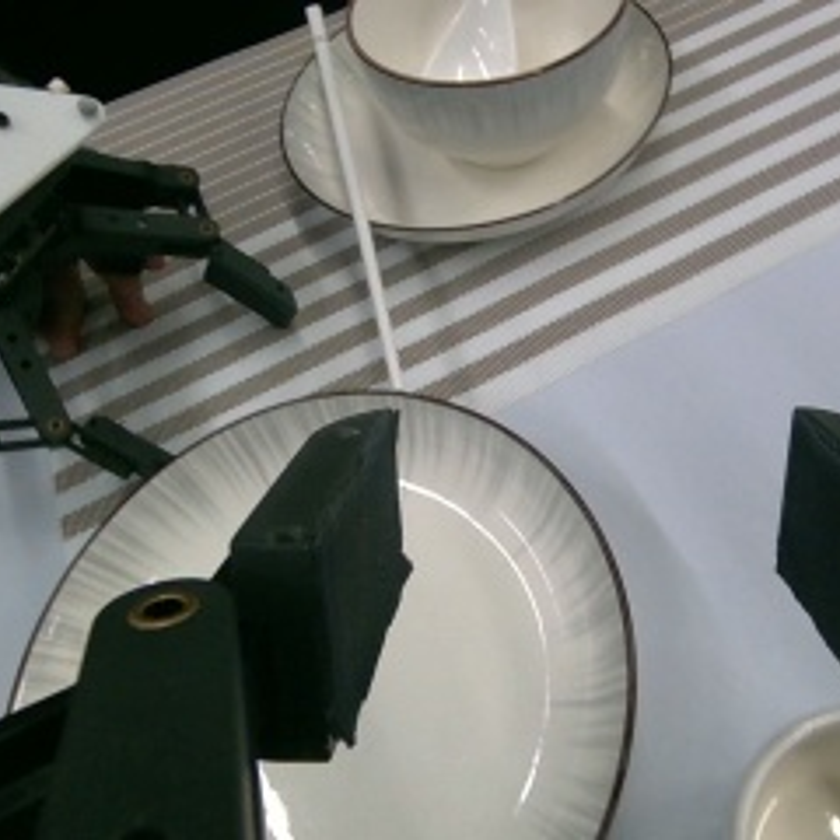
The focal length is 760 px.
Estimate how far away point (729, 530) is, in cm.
25.5
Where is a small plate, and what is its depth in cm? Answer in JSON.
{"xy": [435, 201], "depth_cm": 34.6}
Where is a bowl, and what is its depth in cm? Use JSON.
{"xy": [491, 43], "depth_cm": 33.9}
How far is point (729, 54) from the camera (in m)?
0.38
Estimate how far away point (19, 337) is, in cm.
26.1
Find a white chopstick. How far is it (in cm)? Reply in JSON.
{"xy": [365, 243], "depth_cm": 29.2}
